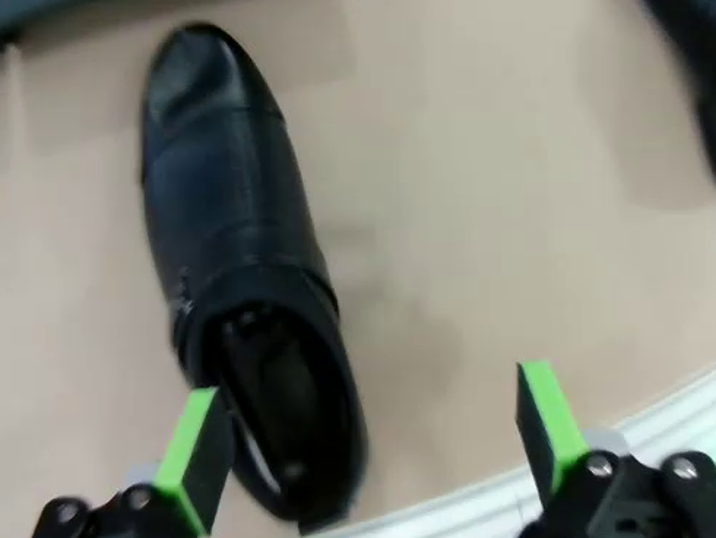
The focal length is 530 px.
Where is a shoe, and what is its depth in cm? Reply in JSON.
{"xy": [238, 259], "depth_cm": 22.1}
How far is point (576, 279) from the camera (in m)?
0.335
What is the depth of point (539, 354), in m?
0.328
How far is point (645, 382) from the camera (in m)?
0.339
